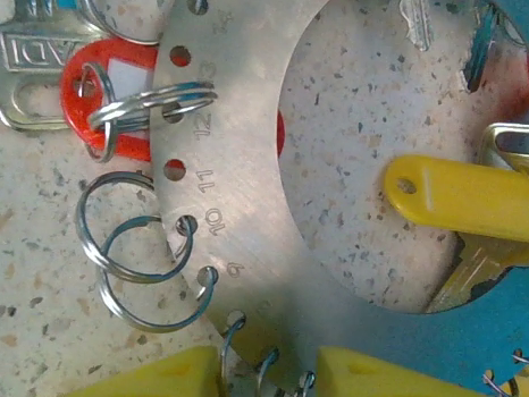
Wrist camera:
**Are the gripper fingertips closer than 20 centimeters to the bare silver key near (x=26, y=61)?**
Yes

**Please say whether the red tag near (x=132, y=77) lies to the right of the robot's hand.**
No

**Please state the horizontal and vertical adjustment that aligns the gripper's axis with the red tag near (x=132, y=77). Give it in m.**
Left 0.03 meters, then up 0.06 meters

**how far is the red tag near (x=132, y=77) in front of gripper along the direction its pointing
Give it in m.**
0.02 meters

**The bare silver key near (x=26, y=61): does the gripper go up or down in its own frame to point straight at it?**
Up

